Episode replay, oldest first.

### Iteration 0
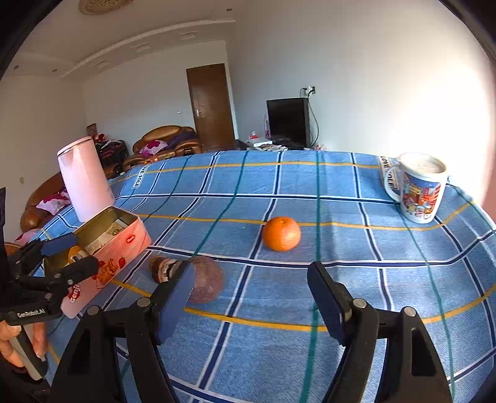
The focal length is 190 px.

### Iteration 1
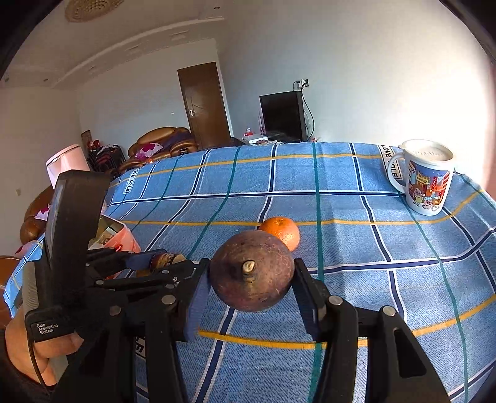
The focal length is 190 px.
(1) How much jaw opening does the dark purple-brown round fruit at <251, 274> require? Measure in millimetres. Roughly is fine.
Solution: 47
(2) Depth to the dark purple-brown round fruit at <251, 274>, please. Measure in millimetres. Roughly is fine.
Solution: 89
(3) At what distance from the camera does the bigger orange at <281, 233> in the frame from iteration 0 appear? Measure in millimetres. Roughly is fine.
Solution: 218
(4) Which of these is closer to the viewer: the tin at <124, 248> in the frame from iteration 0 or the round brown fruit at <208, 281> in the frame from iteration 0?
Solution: round brown fruit
